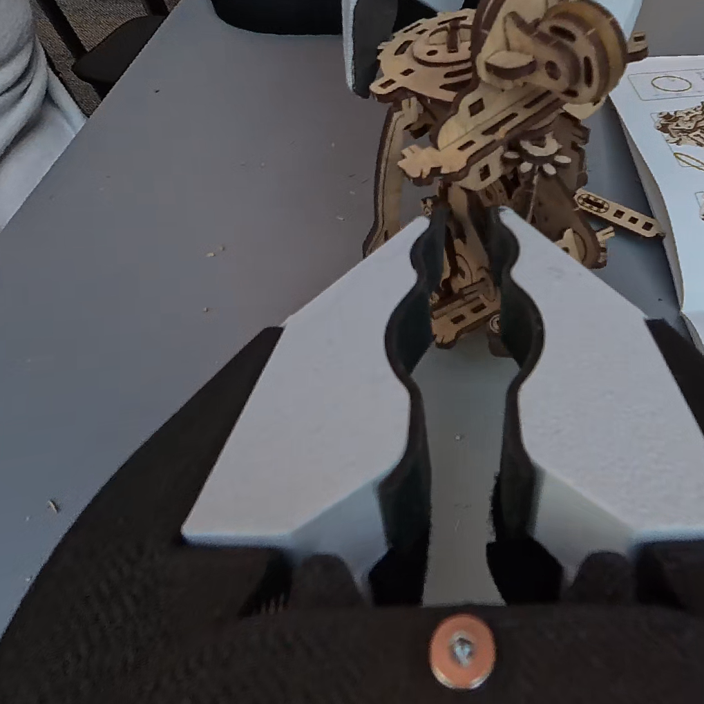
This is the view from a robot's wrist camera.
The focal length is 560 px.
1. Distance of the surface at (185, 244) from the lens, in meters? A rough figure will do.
0.24 m
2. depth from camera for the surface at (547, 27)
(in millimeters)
97 mm
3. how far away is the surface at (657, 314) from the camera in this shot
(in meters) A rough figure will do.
0.18 m
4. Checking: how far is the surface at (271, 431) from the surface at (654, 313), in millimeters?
159 mm
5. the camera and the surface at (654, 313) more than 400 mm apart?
no
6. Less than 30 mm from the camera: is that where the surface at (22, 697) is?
no
